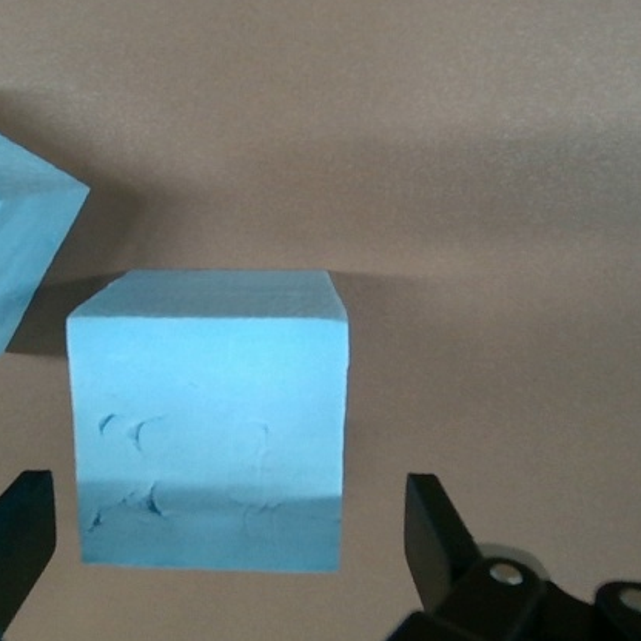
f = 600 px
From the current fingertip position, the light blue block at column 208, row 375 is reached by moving 0.2 centimetres to the left, 4.5 centimetres up and 3.4 centimetres back.
